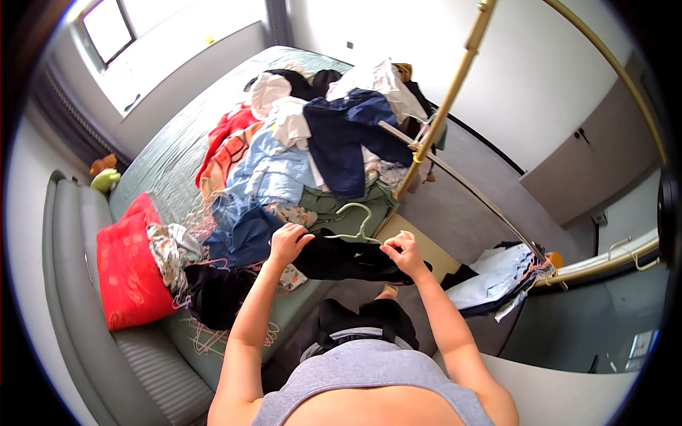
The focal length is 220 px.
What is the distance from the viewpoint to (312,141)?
941mm

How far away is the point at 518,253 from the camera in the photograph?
0.79m

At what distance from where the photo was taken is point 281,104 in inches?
37.29

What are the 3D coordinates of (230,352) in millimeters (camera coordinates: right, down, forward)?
(-205, 254, 307)

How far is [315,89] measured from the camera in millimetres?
1091

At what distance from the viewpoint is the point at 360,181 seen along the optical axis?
94.8 cm

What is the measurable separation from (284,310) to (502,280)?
96.3cm

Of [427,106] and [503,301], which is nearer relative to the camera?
[503,301]

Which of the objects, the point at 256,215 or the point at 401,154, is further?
the point at 401,154

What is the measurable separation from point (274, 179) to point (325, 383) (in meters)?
0.81

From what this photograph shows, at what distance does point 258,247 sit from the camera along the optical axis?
845 millimetres

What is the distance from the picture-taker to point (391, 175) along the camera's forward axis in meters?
0.99

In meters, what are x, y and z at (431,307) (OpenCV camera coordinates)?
(0.194, 0.199, 0.409)

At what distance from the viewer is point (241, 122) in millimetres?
1049

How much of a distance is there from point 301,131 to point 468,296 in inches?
42.70

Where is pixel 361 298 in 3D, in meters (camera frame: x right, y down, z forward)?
(0.184, 0.753, 1.869)

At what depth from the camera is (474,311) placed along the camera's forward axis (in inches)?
30.30

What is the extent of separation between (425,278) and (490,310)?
0.61 meters

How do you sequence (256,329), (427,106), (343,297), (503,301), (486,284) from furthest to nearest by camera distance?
(343,297) → (427,106) → (486,284) → (503,301) → (256,329)

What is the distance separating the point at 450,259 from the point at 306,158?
1112 millimetres

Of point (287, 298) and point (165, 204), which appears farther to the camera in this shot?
point (165, 204)

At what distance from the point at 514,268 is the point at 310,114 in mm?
1178

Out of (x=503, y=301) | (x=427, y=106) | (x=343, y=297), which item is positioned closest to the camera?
(x=503, y=301)
